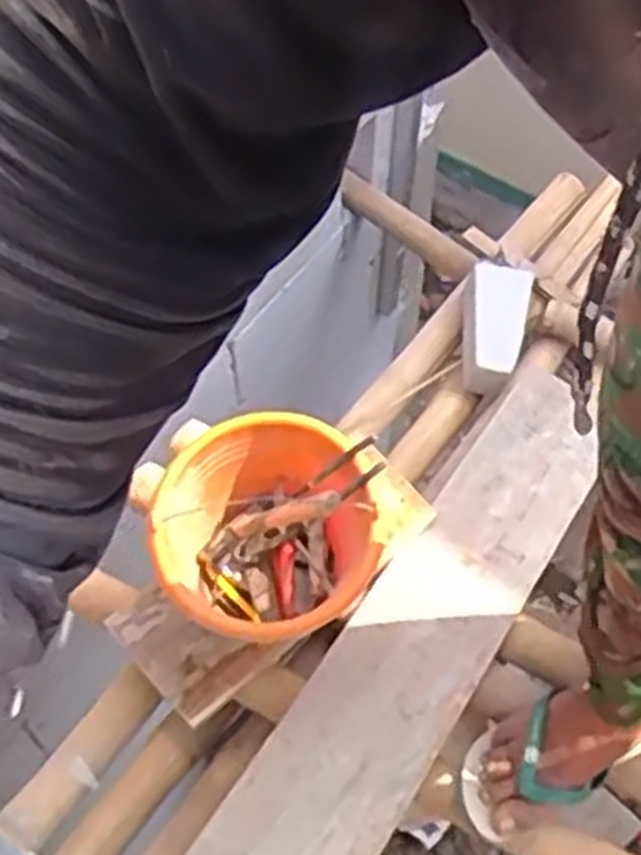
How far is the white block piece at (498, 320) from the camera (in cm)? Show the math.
Edge pixels: (502, 263), (486, 396)
Real span ≈ 21.2 cm
Span in the image = √((502 - 486)² + (396 - 263)²) = 134 px
Focal length ≈ 980 px
Depth = focal length × real span / span in the image = 980 × 21.2 / 134 = 155.0 cm
